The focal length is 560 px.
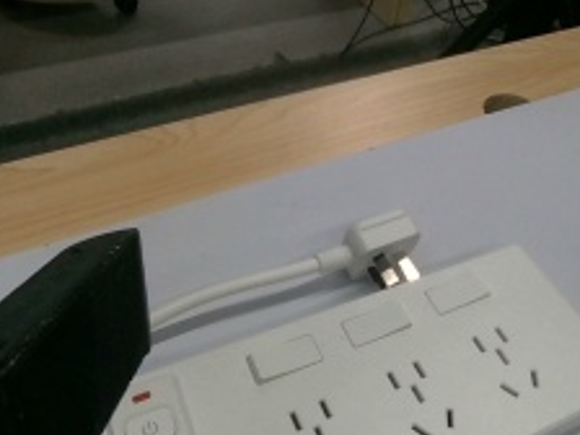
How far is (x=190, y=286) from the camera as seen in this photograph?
0.950 feet

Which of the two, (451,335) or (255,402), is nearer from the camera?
(255,402)

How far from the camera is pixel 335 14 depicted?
176.1 cm

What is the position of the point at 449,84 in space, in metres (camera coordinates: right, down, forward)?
(0.132, -0.110, 0.457)

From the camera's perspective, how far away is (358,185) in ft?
1.12

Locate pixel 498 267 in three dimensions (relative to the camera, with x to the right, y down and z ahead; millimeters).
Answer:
(103, 25, 272)

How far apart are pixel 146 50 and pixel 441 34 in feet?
2.89

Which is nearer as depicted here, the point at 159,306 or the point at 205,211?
the point at 159,306

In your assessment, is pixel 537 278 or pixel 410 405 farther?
pixel 537 278

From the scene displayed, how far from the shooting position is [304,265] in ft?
0.90

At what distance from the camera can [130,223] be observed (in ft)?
1.04

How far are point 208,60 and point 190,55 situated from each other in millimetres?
54

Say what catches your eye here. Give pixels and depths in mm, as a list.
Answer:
- strip [498,358]: 239 mm

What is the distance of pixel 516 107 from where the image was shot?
40.3cm

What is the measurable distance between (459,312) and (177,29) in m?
1.58

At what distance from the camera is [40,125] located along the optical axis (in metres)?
1.36

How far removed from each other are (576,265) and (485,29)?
4.194 ft

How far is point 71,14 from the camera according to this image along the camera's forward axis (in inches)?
66.48
